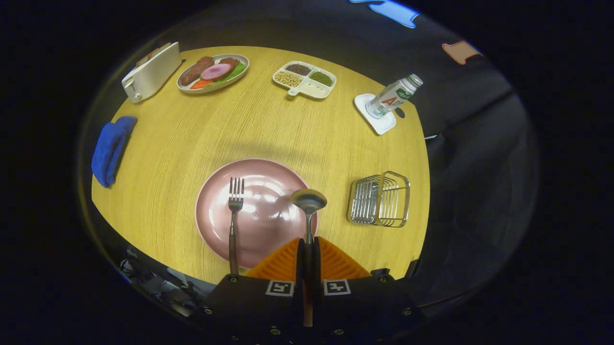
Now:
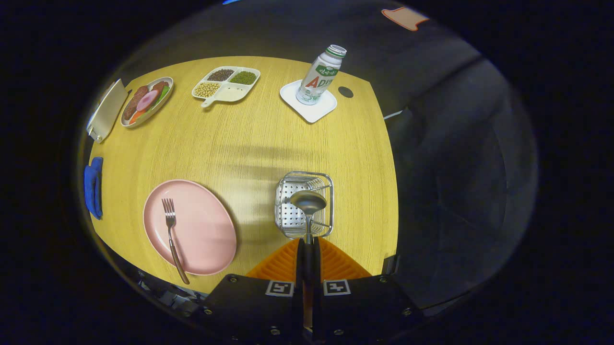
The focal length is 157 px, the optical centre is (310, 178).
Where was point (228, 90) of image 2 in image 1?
[309, 85]
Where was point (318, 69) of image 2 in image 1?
[398, 91]
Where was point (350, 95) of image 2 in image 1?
[403, 115]
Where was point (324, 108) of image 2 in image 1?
[386, 124]
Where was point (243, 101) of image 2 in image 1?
[324, 101]
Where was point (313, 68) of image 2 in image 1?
[394, 89]
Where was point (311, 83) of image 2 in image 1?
[387, 100]
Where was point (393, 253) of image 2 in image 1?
[417, 257]
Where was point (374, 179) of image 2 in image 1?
[416, 191]
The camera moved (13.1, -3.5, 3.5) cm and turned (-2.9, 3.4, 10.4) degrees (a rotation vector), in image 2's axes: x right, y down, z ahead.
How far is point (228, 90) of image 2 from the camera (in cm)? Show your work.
Match in image 1: (309, 85)
Lens distortion: too large to triangulate
Estimated depth ≈ 29.5 cm
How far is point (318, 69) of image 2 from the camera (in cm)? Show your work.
Match in image 1: (398, 91)
Lens distortion: too large to triangulate
Estimated depth ≈ 23.9 cm
